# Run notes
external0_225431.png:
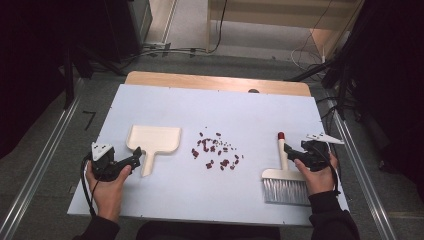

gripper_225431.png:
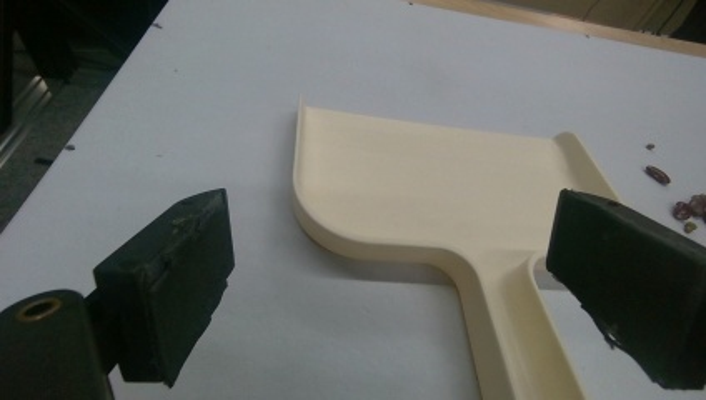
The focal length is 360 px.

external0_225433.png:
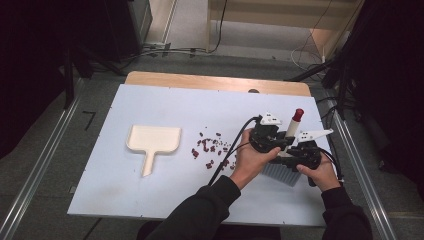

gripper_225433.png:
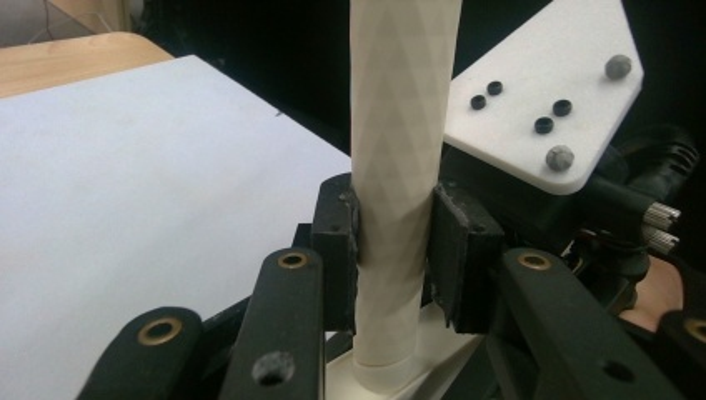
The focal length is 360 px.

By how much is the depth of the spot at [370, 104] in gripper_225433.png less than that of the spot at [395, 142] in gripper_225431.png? 132 mm
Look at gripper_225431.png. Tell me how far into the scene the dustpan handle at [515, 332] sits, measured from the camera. Approx. 150 mm
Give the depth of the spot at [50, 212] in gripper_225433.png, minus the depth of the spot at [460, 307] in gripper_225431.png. 69 mm
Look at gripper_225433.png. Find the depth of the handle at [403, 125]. Approx. 82 mm
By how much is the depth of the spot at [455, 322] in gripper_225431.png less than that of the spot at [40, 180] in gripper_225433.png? 87 mm
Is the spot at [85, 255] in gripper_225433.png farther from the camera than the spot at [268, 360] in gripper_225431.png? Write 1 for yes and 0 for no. 1
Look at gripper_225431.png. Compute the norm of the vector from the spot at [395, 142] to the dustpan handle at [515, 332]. Approx. 118 mm
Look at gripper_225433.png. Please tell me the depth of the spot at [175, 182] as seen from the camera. Approx. 271 mm
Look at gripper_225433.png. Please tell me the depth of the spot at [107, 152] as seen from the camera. Approx. 269 mm
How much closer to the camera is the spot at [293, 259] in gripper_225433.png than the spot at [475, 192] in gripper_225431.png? 127 mm
